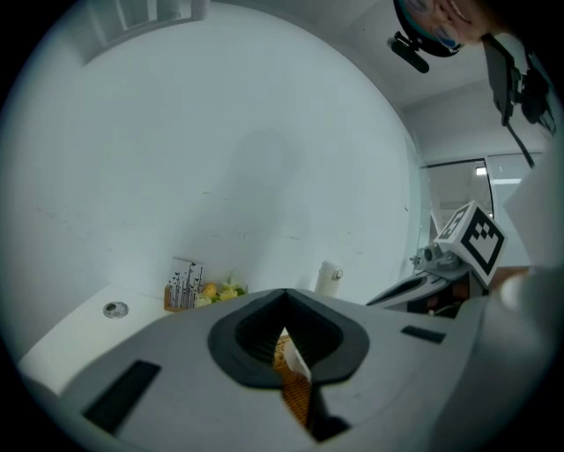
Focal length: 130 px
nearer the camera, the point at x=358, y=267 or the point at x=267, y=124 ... The point at x=267, y=124
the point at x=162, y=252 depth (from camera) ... 27 cm
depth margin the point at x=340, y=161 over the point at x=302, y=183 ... 7 cm
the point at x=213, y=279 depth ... 33 cm
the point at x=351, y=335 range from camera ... 4 cm
